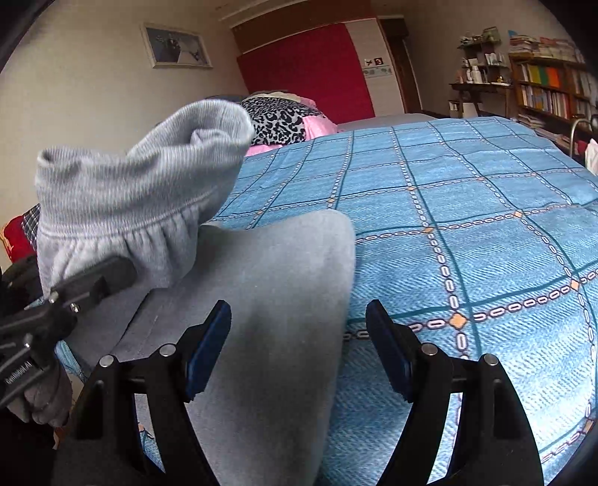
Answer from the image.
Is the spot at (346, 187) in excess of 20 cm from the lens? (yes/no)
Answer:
yes
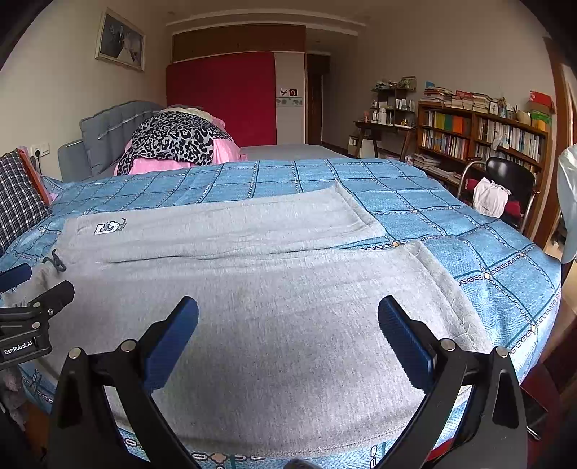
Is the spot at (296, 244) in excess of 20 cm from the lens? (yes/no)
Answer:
yes
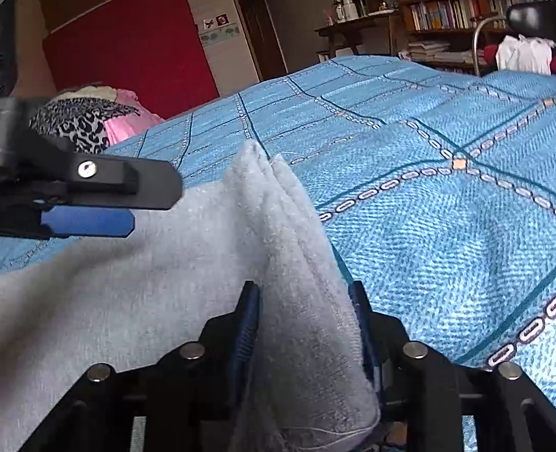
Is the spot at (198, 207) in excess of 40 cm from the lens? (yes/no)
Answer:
no
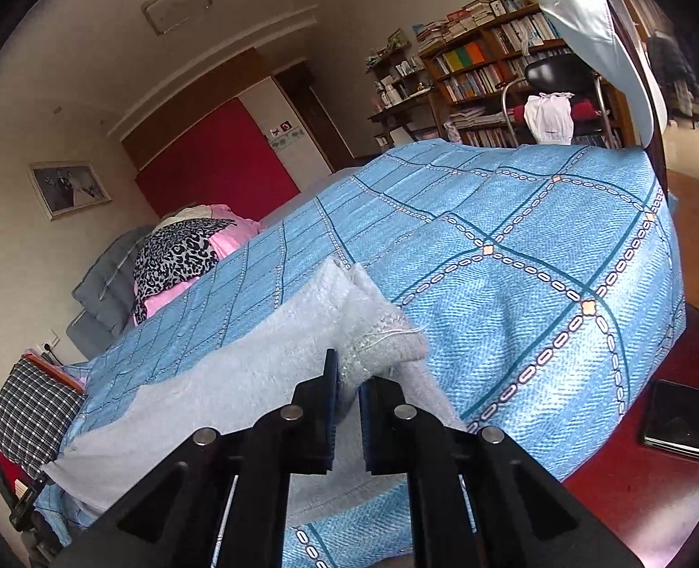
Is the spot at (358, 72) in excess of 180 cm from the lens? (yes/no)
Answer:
yes
